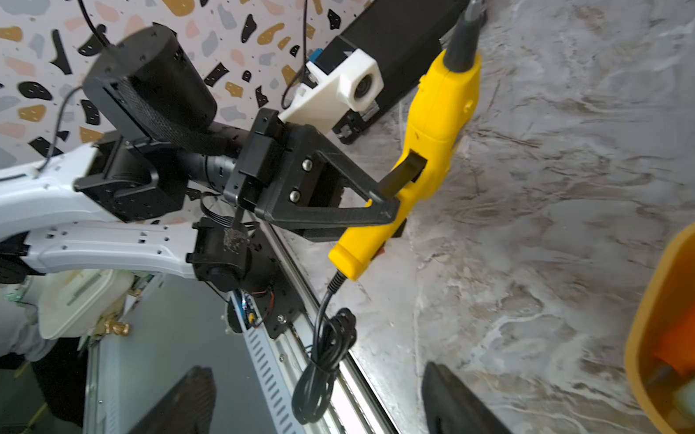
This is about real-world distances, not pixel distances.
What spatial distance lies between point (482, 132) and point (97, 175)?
17.57 inches

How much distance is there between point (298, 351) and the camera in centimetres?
41.8

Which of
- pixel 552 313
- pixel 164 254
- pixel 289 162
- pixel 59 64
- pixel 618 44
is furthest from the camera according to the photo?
pixel 59 64

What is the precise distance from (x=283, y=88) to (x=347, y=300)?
0.488m

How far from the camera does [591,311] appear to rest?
0.292m

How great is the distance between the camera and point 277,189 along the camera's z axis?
18.4 cm

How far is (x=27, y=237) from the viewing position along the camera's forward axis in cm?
30.8

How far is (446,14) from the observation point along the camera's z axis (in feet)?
1.531

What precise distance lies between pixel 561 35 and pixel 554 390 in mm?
410

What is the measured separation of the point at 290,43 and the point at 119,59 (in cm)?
52.4

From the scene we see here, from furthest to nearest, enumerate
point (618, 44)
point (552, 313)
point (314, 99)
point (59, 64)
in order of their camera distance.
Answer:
point (59, 64) > point (618, 44) > point (552, 313) > point (314, 99)

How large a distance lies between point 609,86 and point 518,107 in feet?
0.284

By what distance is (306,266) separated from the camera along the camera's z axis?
0.476 metres

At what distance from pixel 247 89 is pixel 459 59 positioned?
600 millimetres

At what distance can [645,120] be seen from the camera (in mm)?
334

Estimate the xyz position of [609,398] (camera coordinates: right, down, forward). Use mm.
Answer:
(211, 138, 266)

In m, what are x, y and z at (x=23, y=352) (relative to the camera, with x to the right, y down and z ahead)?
(-1.309, 0.512, 1.074)

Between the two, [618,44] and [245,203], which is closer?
[245,203]

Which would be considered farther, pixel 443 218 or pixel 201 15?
pixel 201 15

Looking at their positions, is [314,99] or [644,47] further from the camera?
[644,47]

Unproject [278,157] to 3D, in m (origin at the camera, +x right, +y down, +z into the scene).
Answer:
(-0.046, -0.037, 0.190)

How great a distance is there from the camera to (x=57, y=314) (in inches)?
26.30

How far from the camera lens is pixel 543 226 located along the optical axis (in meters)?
0.339
